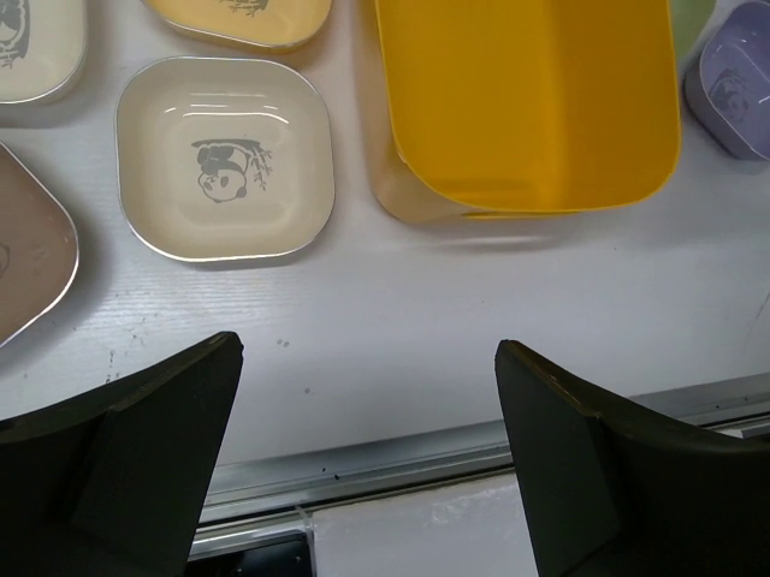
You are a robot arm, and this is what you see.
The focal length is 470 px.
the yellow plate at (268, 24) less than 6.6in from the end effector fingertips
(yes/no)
no
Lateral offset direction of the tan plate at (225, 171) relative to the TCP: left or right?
left
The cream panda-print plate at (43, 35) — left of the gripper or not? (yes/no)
yes
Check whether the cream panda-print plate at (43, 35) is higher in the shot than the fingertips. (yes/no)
yes
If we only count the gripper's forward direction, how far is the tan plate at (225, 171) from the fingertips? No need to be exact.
21cm
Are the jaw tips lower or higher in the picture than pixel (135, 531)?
higher
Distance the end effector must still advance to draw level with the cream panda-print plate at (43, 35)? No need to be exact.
27cm
